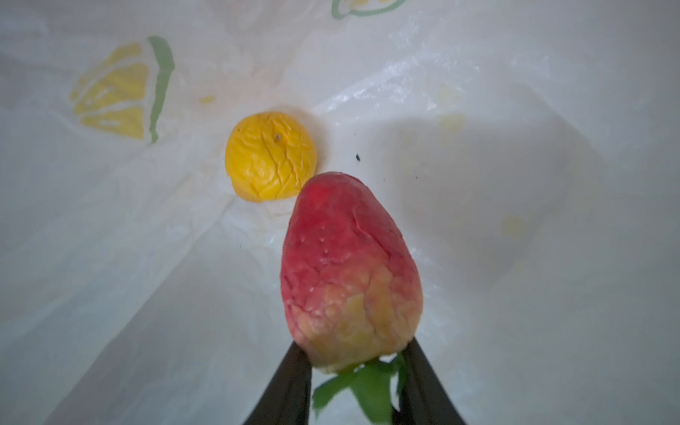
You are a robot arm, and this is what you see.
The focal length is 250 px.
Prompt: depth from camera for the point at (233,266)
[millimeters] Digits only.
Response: 237

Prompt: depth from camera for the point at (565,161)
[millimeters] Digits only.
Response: 138

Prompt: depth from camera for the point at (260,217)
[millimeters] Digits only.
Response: 234

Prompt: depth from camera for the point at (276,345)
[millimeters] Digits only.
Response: 200

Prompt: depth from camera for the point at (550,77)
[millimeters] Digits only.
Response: 149

